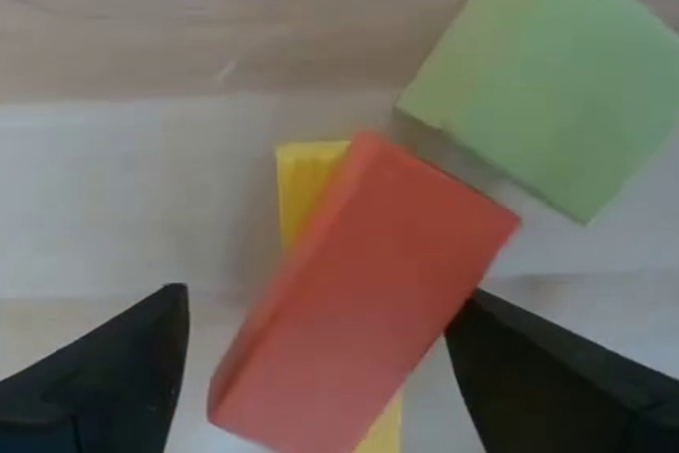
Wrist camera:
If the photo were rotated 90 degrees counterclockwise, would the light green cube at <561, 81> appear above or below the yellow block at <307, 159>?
above

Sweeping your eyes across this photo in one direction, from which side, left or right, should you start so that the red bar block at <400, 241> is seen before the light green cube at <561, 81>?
left

